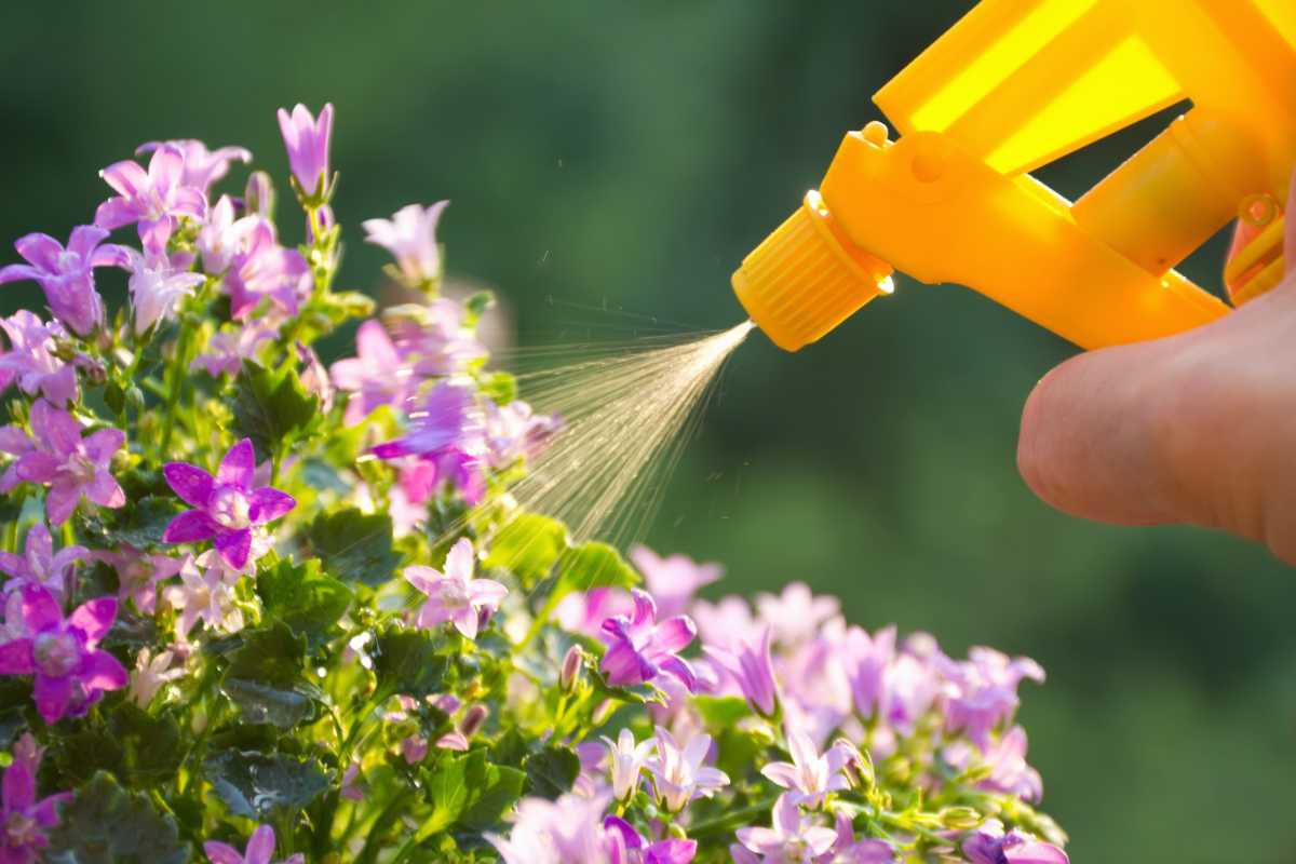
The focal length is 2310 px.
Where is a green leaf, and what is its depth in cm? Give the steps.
Position in the image: (265, 783)
Edge pixels: (207, 778), (326, 787)
Apparent size = √((326 - 207)² + (787 - 778)²) = 119 px
True size ≈ 1.9 cm
Distance = focal length × true size / apparent size = 2310 × 1.9 / 119 = 36.9 cm
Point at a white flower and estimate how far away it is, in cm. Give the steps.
Position in the image: (683, 771)
Edge pixels: (657, 727), (700, 797)
Apparent size = √((700 - 657)² + (797 - 727)²) = 82 px
True size ≈ 1.4 cm
Distance = focal length × true size / apparent size = 2310 × 1.4 / 82 = 39.4 cm
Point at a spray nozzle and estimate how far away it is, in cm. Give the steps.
Position in the image: (808, 278)
Edge pixels: (747, 313), (858, 247)
Apparent size = √((858 - 747)² + (313 - 247)²) = 129 px
True size ≈ 2.4 cm
Distance = focal length × true size / apparent size = 2310 × 2.4 / 129 = 43.0 cm
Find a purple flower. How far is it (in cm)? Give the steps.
Position in the image: (223, 504)
Edge pixels: (171, 520), (296, 501)
Apparent size = √((296 - 171)² + (520 - 501)²) = 126 px
True size ≈ 2.0 cm
Distance = focal length × true size / apparent size = 2310 × 2.0 / 126 = 36.7 cm
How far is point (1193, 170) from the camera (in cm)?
40.5
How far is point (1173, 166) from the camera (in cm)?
40.5
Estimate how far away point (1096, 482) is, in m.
0.36
